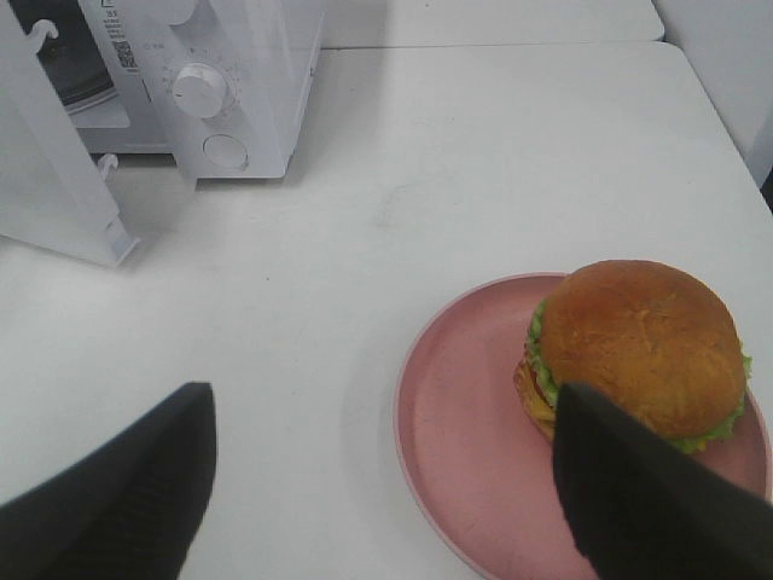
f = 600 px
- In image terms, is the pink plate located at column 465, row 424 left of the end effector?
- no
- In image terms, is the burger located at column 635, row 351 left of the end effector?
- no
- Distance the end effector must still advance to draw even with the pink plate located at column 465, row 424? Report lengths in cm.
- 21 cm
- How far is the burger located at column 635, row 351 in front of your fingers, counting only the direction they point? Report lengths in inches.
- 6 in
